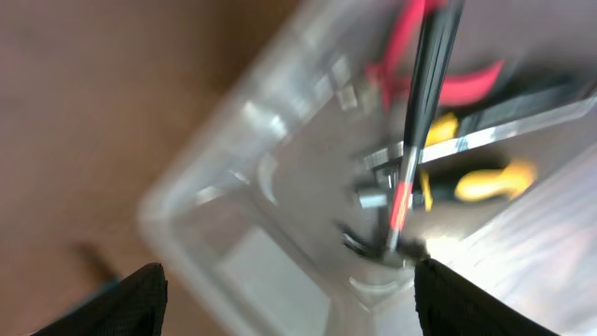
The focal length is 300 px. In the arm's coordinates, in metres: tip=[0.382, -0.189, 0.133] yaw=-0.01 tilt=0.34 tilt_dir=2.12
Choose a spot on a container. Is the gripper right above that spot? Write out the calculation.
Container: pixel (247, 203)
Spot straight below the gripper: (334, 180)
Gap right in the picture ≈ -0.073 m
Gap up in the picture ≈ -0.025 m
Picture right, in the arm's axes = (cos(yaw), sin(yaw)) = (cos(-0.01), sin(-0.01)) = (1.000, -0.010)
Picture up, in the arm's axes = (-sin(yaw), cos(yaw)) = (0.010, 1.000)
Move = gap right · picture right + gap up · picture up = -0.073 · (1.000, -0.010) + (-0.025) · (0.010, 1.000) = (-0.073, -0.024) m
New position = tip + move = (0.382, -0.189) + (-0.073, -0.024) = (0.309, -0.213) m
Distance to move = √((-0.073)² + (-0.024)²) = 0.077 m
Lined up (within 0.02 m)? 0.077 ≥ 0.02, so no
